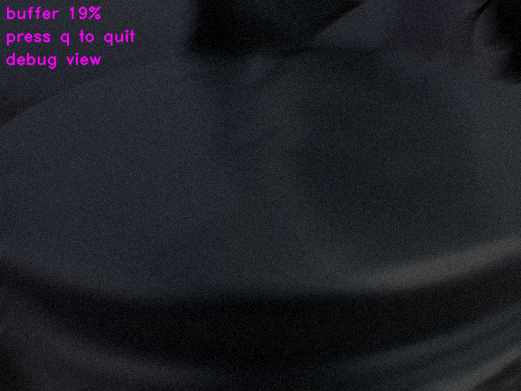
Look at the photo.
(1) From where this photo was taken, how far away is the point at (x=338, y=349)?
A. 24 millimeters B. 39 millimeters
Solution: B.
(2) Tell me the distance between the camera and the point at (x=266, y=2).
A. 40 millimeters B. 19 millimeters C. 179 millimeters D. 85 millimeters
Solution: D.
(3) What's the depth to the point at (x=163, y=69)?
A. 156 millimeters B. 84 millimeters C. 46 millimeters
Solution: B.
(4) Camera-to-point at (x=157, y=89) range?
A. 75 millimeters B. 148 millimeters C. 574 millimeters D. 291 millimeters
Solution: A.
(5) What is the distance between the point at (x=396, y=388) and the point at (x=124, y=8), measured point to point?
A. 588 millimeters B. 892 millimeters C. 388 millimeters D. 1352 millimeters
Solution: A.
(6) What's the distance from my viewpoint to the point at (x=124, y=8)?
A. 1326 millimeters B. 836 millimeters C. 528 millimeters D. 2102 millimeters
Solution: C.
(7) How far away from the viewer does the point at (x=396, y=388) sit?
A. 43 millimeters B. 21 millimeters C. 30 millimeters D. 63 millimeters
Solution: A.
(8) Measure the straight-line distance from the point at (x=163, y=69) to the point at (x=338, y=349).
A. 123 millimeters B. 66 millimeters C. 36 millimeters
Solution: B.
